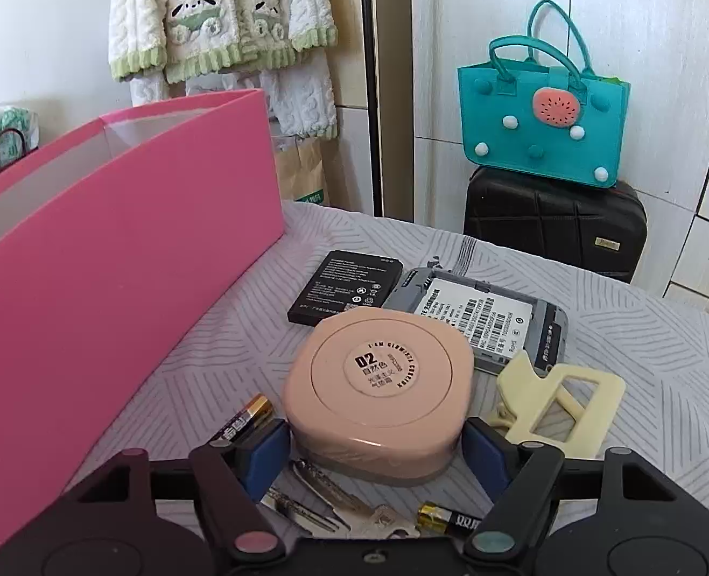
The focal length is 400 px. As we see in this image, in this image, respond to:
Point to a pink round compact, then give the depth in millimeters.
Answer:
(378, 380), 150 millimeters

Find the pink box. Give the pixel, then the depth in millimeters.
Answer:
[114, 285], 172 millimeters

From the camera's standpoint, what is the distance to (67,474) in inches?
5.77

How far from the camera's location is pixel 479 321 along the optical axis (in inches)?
8.19

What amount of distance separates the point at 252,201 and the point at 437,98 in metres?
0.786

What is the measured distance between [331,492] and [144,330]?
13.1 cm

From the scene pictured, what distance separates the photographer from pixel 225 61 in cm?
79.9

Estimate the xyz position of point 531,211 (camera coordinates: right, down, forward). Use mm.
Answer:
(321, -149, 679)

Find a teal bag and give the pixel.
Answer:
(544, 124)

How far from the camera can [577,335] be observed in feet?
0.640

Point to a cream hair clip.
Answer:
(562,403)

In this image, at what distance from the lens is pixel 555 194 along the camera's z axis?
2.151 feet

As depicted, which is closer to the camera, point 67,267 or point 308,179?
point 67,267

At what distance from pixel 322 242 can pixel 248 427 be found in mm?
150

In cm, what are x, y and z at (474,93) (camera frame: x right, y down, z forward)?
(21.3, -36.4, 65.3)

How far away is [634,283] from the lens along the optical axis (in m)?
0.836

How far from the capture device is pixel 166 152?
0.589ft

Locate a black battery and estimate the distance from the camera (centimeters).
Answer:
(345, 287), 23.5 centimeters

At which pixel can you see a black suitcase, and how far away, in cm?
(550, 226), 67.2 cm

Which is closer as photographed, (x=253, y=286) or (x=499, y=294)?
(x=499, y=294)

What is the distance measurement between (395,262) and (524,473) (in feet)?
0.611

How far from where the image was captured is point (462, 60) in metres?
0.790

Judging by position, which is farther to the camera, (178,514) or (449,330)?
(449,330)
